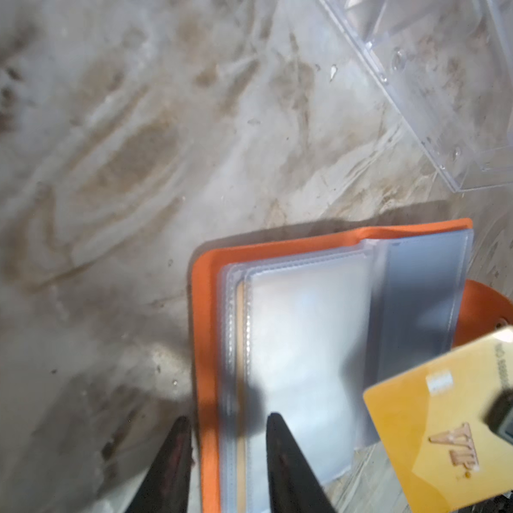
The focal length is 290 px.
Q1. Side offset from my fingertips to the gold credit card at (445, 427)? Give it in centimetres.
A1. right: 8

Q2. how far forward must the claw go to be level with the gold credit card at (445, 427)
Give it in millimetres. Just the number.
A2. 11

